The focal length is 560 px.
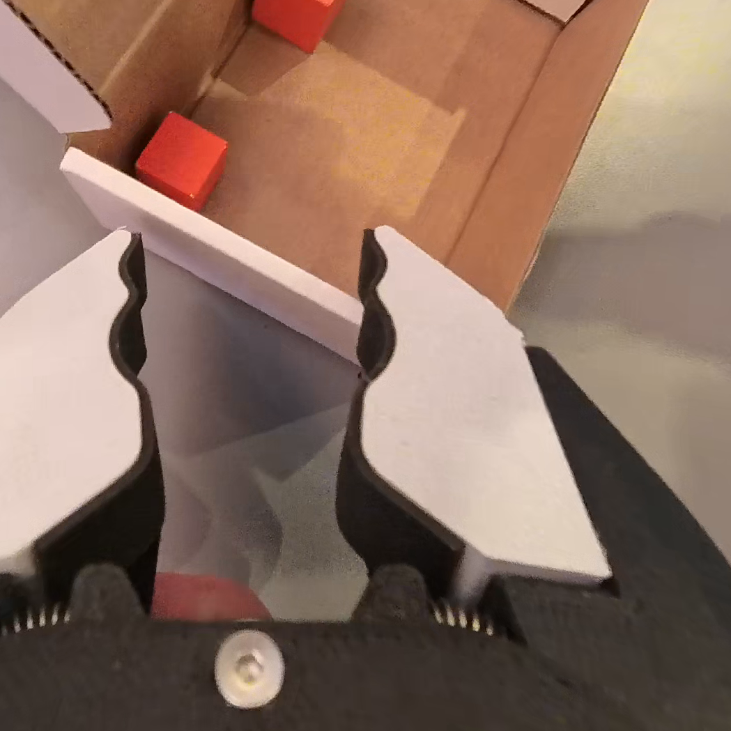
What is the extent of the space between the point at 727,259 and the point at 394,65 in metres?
0.133

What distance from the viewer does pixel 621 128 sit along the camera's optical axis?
21.4 cm

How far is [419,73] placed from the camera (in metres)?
0.193

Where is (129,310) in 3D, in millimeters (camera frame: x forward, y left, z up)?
(92, 41, 10)

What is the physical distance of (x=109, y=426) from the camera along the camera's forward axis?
73 mm

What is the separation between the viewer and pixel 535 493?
0.077 meters

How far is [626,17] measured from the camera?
0.525ft

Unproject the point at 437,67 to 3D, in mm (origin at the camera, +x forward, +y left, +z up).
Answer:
(195, -25, 106)

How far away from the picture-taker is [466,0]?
0.653 ft

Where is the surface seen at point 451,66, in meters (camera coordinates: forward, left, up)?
(0.196, -0.030, 0.107)

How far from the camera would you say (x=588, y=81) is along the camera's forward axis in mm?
161

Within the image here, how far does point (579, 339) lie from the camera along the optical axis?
0.202 meters

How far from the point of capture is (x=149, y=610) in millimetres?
156
